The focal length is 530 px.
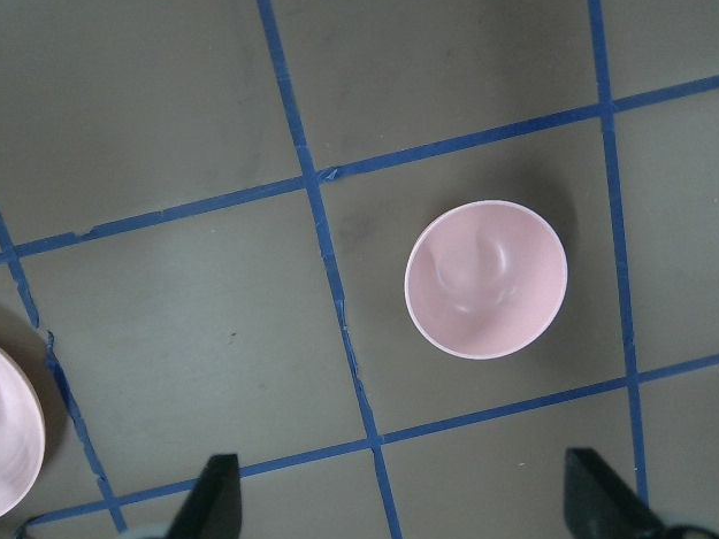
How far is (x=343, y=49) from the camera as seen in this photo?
15.44 inches

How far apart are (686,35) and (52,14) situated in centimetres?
46.4

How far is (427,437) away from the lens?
47.8 cm

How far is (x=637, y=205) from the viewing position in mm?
434

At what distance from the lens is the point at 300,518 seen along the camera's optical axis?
19.41 inches

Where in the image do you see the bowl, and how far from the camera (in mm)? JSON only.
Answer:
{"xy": [486, 280], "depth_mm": 438}

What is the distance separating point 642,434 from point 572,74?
12.88 inches

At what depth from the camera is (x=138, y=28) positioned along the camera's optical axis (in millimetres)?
381

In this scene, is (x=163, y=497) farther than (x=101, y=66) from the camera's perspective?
Yes

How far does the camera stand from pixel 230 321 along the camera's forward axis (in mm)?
440

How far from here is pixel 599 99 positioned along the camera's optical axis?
1.347 feet

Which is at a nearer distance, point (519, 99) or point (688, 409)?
point (519, 99)

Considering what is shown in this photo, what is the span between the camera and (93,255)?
0.42 m

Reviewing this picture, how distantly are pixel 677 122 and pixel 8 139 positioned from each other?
0.51 meters

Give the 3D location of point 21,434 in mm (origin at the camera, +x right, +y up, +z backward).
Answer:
(-285, -140, -447)

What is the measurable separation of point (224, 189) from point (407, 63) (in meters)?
0.17

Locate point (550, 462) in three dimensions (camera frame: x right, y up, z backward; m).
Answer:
(0.176, -0.178, -0.491)

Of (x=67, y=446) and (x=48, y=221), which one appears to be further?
(x=67, y=446)
